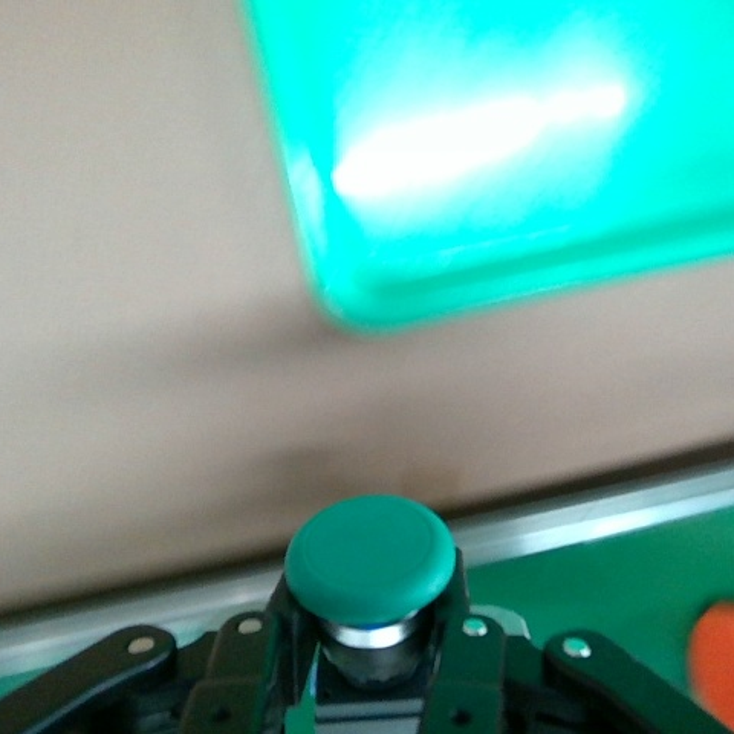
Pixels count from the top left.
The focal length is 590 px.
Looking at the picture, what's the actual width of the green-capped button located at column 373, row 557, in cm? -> Somewhere near 3.7 centimetres.
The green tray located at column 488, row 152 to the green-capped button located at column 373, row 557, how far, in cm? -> About 19.7 centimetres.
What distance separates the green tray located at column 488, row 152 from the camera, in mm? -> It's roughly 262 millimetres from the lens.
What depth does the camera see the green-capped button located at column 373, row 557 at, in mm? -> Approximately 127 millimetres.
